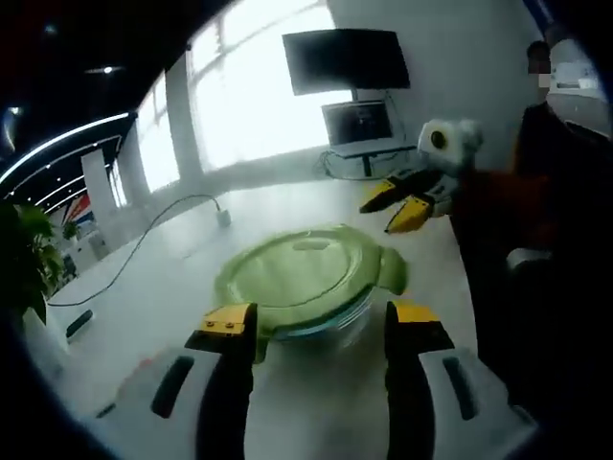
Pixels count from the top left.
Query: what depth is the surface at (x=154, y=147) at
[A] 0.91 m
[B] 0.55 m
[C] 2.49 m
[D] 1.50 m
Result: [C] 2.49 m
Query: What distance is the surface at (x=151, y=195) from the camera at?
[A] 2.98 m
[B] 1.47 m
Result: [A] 2.98 m
Query: Would the surface at (x=163, y=186) be farther from the viewpoint than the surface at (x=246, y=273)?
[A] Yes
[B] No
Result: [A] Yes
